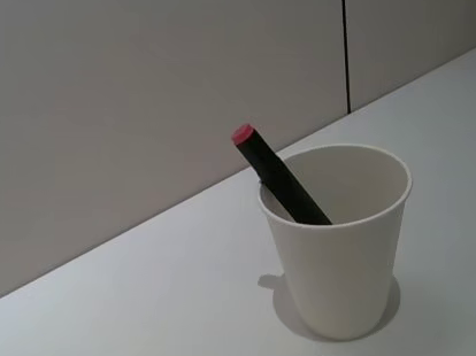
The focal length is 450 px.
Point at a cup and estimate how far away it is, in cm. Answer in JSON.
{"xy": [338, 264], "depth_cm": 26.1}
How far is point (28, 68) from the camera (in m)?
0.377
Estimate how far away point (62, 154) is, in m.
0.426
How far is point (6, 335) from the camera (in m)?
0.402
